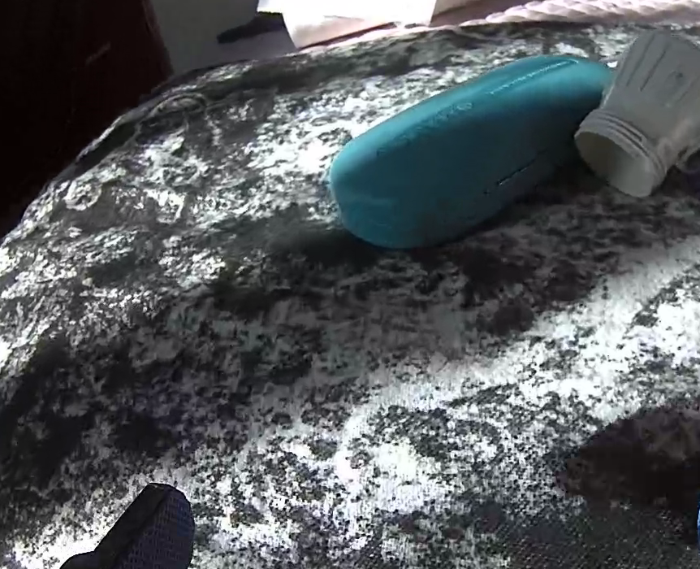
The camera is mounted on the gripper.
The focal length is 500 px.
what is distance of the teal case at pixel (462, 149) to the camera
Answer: ~22.5 cm
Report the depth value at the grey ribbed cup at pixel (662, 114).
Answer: ~20.6 cm
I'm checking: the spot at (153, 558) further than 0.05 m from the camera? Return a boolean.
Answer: True
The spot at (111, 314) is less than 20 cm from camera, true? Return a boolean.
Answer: False
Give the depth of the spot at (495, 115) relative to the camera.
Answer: ~23.3 cm
